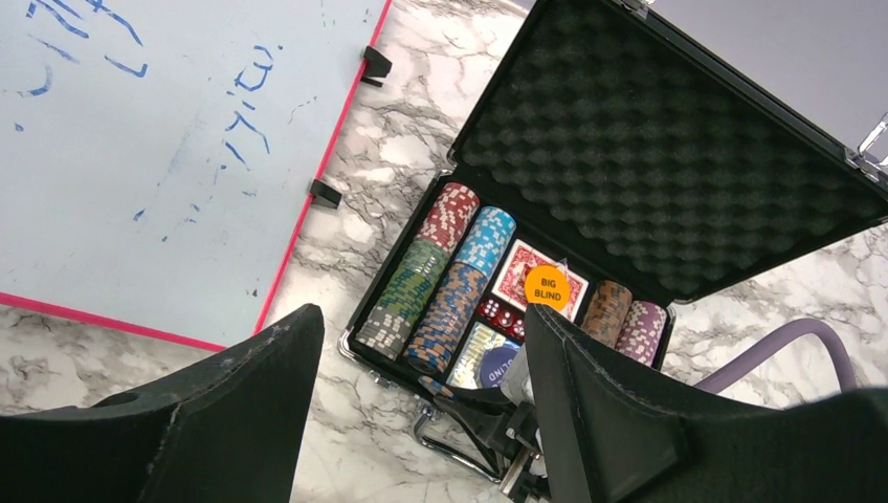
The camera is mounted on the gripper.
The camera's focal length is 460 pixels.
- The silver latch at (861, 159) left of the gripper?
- no
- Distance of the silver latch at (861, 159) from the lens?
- roughly 304 mm
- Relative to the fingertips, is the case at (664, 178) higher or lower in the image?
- higher
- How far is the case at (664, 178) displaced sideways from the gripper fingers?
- 192 mm to the right
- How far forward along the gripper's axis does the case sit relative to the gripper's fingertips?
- roughly 214 mm
